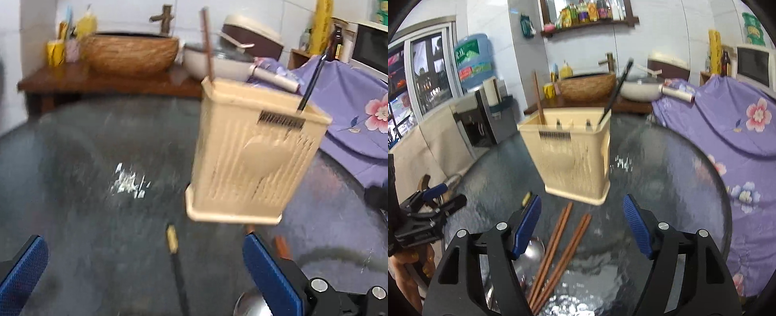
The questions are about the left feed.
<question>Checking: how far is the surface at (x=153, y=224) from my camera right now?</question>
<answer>28.2 centimeters</answer>
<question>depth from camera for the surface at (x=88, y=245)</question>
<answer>23.4 centimeters</answer>
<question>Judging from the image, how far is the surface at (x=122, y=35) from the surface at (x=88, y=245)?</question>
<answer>100.5 centimeters</answer>
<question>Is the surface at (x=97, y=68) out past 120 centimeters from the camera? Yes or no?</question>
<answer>No</answer>
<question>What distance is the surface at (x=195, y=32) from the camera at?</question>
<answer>113.5 centimeters</answer>
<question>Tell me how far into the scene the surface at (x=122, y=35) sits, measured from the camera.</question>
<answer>97.4 centimeters</answer>
